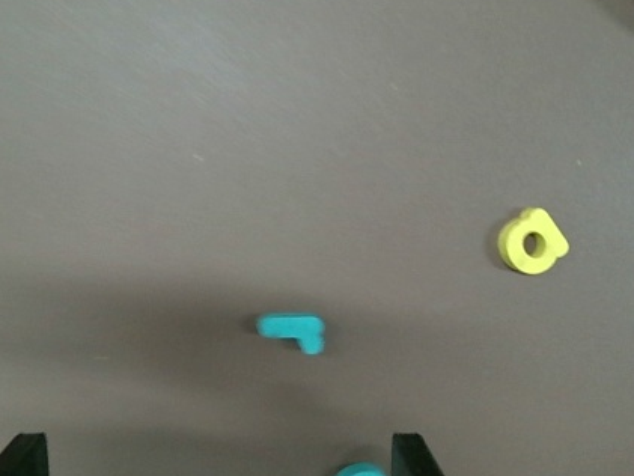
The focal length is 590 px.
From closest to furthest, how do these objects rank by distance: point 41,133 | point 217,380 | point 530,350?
point 41,133
point 217,380
point 530,350

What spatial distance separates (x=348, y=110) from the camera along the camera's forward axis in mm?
244

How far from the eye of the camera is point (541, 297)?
27.0 cm

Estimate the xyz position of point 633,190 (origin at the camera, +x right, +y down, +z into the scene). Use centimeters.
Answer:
(14.0, -2.1, 27.4)

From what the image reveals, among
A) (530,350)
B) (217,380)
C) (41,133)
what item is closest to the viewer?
(41,133)

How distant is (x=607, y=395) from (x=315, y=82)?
19.5 cm

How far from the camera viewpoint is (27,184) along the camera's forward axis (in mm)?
220

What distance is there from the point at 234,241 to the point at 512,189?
0.12m

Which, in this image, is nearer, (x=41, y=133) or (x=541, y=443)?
(x=41, y=133)

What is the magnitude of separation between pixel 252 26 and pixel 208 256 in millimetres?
95

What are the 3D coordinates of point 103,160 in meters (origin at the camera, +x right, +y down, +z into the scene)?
(-0.085, -0.031, 0.225)

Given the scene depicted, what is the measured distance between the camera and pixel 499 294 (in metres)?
0.27

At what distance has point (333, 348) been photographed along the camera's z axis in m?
0.25

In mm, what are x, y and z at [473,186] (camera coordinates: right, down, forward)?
(67, -23, 258)

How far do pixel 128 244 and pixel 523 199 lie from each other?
0.17 m

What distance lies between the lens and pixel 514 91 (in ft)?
0.85

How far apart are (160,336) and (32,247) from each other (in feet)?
0.21

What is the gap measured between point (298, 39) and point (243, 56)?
0.02m

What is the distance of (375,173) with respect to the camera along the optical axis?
24.9 centimetres

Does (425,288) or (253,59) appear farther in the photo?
(425,288)

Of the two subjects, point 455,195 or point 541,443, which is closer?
point 455,195

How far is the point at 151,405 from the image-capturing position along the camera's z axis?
239 mm

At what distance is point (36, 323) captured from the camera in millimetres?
226
